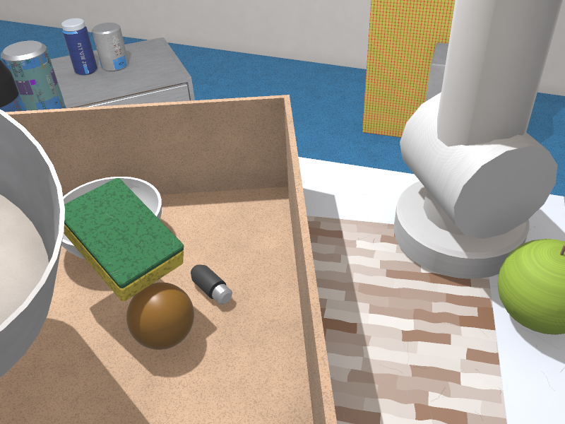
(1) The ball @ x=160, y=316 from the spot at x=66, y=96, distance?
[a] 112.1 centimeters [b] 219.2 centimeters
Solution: [a] 112.1 centimeters
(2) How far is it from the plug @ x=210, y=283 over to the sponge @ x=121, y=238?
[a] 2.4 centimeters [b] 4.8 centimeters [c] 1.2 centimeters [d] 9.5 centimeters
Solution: [d] 9.5 centimeters
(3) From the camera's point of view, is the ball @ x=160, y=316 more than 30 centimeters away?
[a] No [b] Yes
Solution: [b] Yes
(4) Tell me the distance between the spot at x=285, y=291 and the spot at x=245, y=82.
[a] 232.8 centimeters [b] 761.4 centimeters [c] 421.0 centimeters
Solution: [a] 232.8 centimeters
